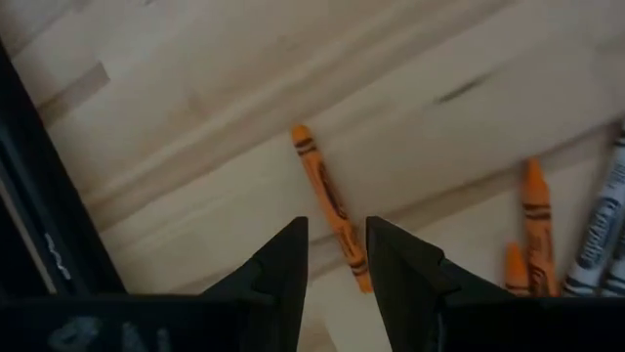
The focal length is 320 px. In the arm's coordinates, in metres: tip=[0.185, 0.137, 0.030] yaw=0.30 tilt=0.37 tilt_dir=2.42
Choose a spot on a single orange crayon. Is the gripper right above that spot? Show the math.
Single orange crayon: pixel (328, 196)
Spot straight below the gripper: (354, 216)
Offset right in the image: about -0.012 m
Offset up in the image: about 0.010 m
Image right, in the arm's axes = (cos(yaw), sin(yaw)) = (cos(0.30), sin(0.30)) = (0.955, 0.296)
Image up, in the arm's axes = (-sin(yaw), cos(yaw)) = (-0.296, 0.955)
Move = offset right * image right + offset up * image up = -0.012 * (0.955, 0.296) + 0.010 * (-0.296, 0.955) = (-0.014, 0.006) m
Target = tip + move = (0.185, 0.137) + (-0.014, 0.006) = (0.171, 0.143) m
Length of the move = sqrt((-0.014)^2 + 0.006^2) = 0.015 m
Lined up (within 0.02 m)? 0.015 < 0.02, so yes
